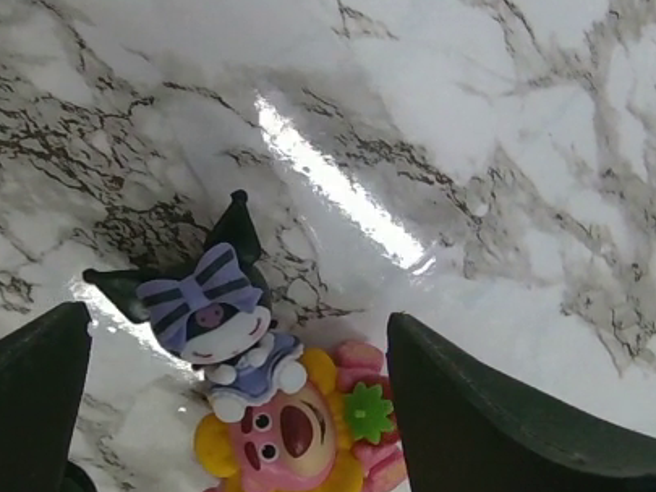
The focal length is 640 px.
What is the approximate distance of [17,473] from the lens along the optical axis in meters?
0.103

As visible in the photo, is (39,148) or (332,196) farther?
(332,196)

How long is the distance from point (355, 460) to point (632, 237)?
132 mm

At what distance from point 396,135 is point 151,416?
12.6 centimetres

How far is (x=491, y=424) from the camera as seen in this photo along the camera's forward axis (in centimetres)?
8.6

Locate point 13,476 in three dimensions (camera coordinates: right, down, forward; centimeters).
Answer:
(-5.3, 3.9, 10.1)

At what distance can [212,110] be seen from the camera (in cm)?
18.5

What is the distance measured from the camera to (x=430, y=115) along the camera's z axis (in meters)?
0.205

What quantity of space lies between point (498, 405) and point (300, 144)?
4.76 inches

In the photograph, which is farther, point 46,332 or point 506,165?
point 506,165

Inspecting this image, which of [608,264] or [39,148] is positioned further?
[608,264]

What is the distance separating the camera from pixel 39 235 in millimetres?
182

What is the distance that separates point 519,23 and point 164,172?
11.8 centimetres

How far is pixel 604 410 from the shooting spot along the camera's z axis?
273mm

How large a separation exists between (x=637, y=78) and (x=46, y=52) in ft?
0.613

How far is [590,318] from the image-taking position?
25.3cm

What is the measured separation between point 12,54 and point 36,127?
0.80 inches

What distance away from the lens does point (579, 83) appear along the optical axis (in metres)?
0.216

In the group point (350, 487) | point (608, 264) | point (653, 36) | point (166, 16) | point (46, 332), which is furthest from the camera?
point (608, 264)

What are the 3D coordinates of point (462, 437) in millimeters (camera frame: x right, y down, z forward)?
(20, 29, 98)

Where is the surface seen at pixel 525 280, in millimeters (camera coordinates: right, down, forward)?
(71, 13, 238)

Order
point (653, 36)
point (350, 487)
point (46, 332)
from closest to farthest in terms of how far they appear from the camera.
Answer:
point (46, 332), point (350, 487), point (653, 36)

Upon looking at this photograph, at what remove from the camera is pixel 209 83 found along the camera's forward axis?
0.596 ft
